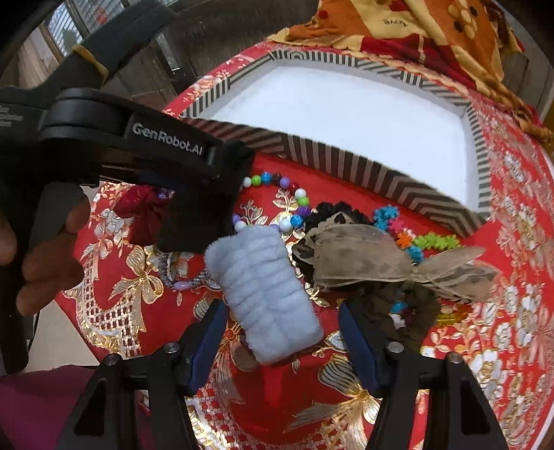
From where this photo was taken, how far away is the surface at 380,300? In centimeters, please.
10.8
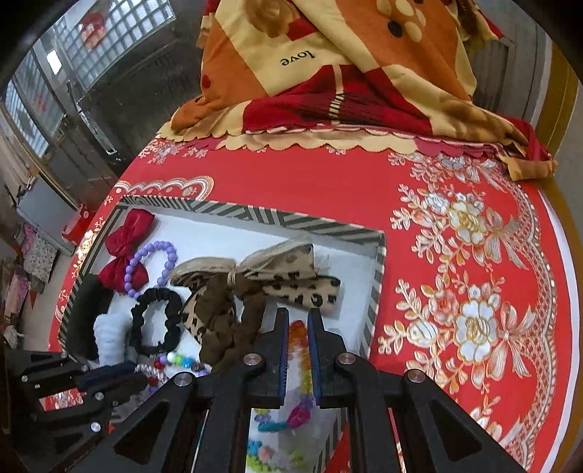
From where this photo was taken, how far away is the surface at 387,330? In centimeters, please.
14.8
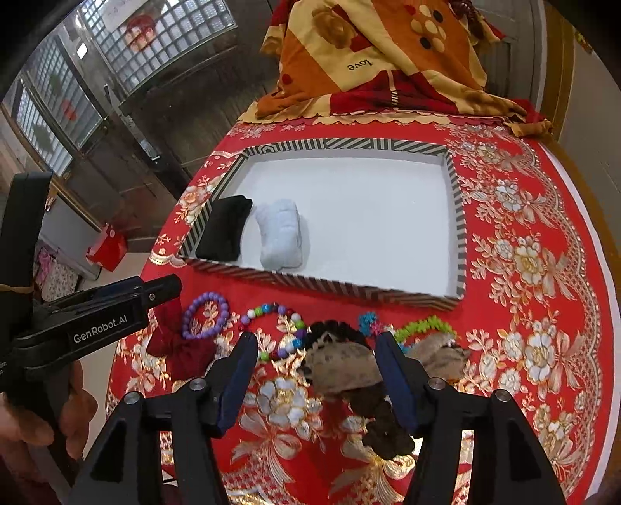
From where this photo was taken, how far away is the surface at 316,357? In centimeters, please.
18.7
